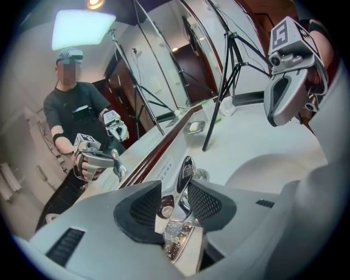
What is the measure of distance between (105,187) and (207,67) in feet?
3.671

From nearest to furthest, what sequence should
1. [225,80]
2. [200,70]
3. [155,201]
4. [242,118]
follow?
[155,201], [225,80], [242,118], [200,70]

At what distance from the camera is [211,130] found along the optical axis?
0.291 m

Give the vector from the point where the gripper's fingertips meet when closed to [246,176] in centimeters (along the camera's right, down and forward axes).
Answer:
(19.2, 5.2, 6.0)

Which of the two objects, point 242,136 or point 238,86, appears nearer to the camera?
point 242,136

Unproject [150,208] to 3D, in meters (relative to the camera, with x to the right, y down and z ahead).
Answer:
(-0.028, 0.084, 0.080)

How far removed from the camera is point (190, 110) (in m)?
0.450

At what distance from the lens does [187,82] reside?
25.21 inches

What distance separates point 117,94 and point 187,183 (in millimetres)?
1870

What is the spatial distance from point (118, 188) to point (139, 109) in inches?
24.42

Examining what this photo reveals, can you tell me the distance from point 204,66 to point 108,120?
82.7cm

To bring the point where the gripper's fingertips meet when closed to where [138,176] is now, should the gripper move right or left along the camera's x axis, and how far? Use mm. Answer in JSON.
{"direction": "left", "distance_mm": 88}

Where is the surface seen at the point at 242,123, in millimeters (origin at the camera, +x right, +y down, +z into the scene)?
(372, -82, 359)

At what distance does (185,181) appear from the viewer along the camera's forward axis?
10.0cm

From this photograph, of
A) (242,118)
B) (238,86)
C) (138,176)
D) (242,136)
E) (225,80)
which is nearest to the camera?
(138,176)

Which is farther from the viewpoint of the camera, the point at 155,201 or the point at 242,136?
the point at 242,136

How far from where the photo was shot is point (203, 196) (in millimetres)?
76

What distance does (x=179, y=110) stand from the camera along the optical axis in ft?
2.345

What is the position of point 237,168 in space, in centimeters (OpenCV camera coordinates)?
(19.1, 9.0, 20.3)

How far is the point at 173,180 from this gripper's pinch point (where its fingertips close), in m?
0.176

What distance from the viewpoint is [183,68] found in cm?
58.4

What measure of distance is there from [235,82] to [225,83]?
26.2 cm

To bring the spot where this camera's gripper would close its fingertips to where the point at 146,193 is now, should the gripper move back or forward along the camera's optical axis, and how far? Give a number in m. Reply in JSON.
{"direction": "back", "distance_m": 0.033}

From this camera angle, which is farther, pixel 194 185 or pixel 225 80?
pixel 225 80

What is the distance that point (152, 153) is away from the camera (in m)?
0.215

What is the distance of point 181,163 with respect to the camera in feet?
1.035

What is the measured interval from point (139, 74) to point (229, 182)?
1.105m
